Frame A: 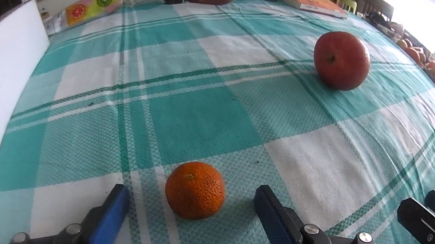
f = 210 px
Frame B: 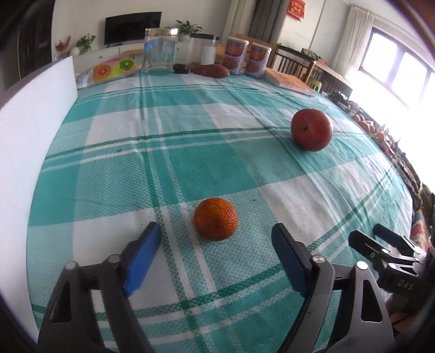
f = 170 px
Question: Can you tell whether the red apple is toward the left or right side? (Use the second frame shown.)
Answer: Right

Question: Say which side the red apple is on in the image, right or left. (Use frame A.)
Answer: Right

